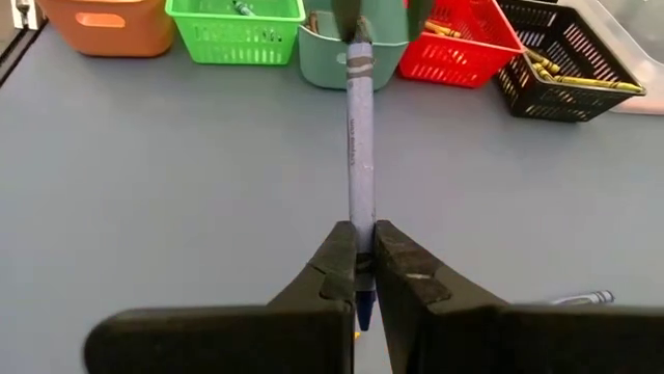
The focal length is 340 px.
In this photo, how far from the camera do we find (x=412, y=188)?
0.272 m

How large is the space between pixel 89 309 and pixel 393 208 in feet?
0.672

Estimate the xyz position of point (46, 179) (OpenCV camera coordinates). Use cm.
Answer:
(-19.6, -0.5, 23.0)

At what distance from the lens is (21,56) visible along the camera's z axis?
291 mm

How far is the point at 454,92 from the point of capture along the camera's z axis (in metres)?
0.353

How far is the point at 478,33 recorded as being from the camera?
37.8 cm

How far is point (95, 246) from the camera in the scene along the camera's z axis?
20.9cm

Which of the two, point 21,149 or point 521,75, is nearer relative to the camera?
point 21,149

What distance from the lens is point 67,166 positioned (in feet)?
0.782

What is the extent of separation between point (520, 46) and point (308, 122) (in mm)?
214

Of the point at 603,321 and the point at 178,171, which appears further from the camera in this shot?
the point at 178,171

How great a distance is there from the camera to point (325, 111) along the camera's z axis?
0.308 metres

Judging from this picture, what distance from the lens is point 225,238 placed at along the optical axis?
0.739 ft

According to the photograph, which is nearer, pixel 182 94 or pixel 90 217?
pixel 90 217

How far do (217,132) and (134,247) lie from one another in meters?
0.109

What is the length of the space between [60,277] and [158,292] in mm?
57

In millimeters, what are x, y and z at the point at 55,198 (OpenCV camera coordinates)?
(-184, 9, 223)

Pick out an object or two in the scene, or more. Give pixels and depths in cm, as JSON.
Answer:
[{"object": "blue crayon", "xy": [359, 135], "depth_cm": 10.5}]
